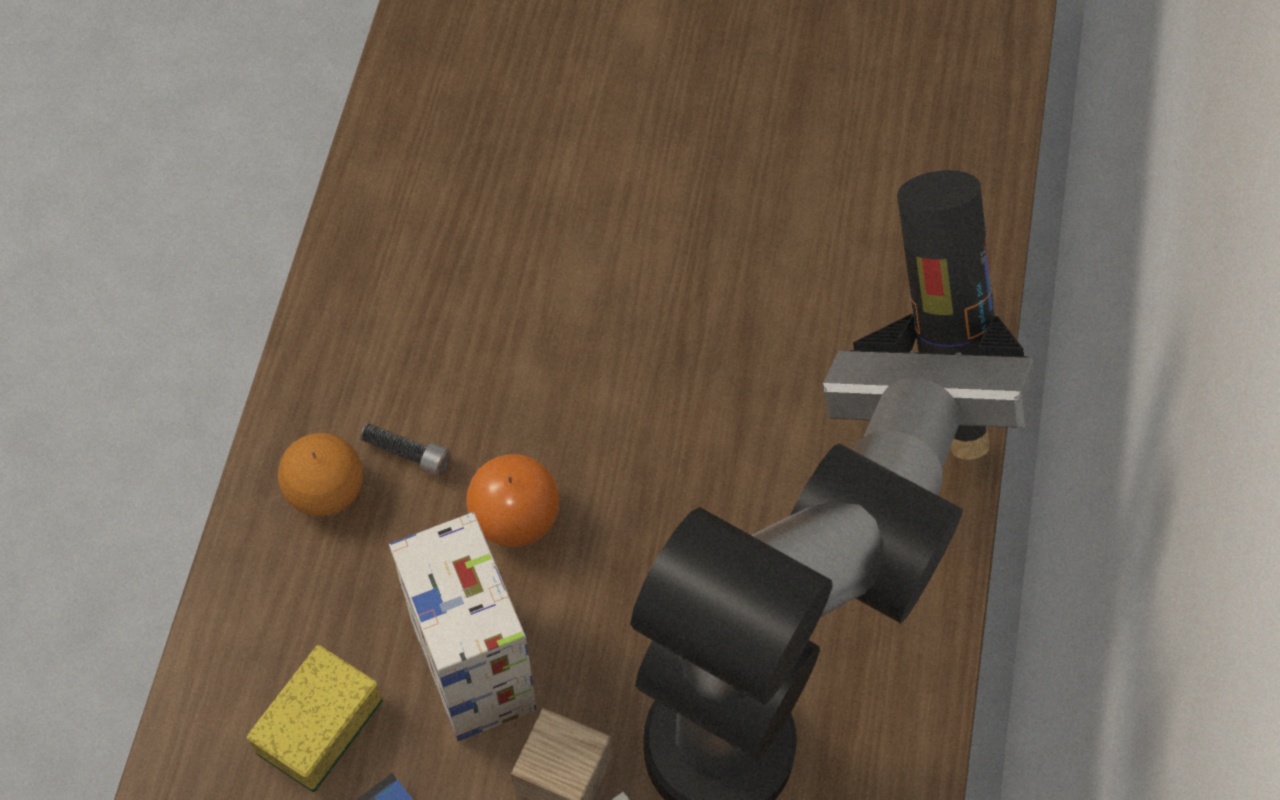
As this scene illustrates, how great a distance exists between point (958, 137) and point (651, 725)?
613 millimetres

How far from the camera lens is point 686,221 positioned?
1622 mm

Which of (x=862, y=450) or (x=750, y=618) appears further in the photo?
(x=862, y=450)

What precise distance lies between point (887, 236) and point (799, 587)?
581 millimetres

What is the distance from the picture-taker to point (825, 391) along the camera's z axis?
53.79 inches

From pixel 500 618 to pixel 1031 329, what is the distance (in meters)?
1.24

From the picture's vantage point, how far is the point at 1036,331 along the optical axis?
2.35m

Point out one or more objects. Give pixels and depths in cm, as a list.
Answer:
- sponge (315, 718): 137.1 cm
- bottle (948, 273): 136.8 cm

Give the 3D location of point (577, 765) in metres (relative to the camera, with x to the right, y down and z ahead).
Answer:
(-0.044, 0.259, 1.340)

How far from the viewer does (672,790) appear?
4.433 feet

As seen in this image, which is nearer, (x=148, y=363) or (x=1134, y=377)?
(x=1134, y=377)

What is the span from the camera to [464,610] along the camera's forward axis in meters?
1.29

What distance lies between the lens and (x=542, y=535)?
145.5 cm

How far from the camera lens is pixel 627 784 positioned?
138.8 cm

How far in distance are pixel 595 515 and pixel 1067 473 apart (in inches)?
26.94

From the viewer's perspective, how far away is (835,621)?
4.751ft

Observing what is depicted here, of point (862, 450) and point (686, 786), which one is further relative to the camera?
point (686, 786)

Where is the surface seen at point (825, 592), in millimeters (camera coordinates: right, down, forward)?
(110, 115, 1126)
